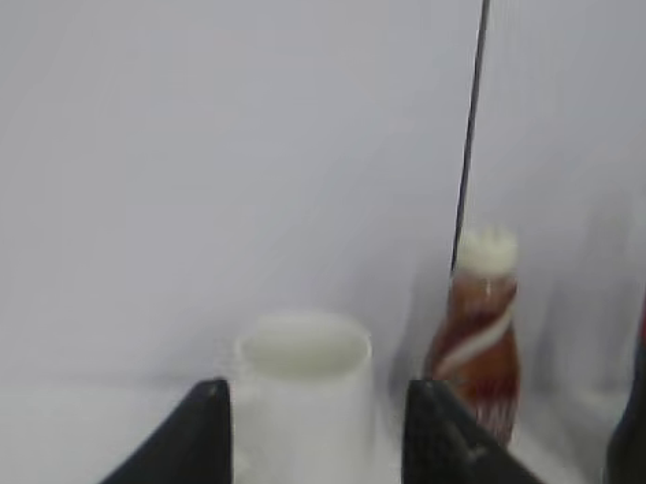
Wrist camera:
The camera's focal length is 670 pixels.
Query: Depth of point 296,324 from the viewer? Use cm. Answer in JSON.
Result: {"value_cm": 43}
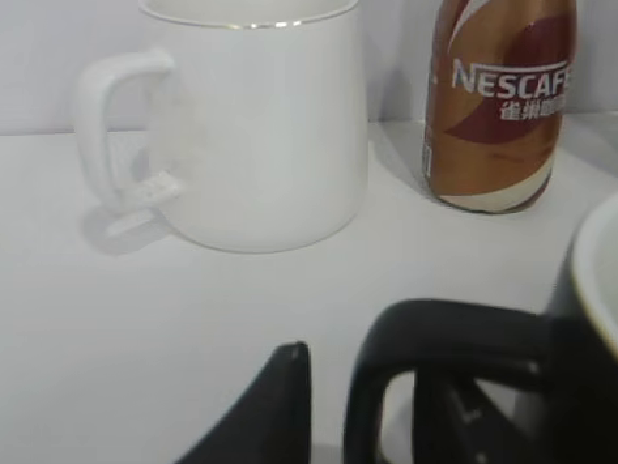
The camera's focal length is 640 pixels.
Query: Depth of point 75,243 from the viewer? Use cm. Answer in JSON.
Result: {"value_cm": 26}
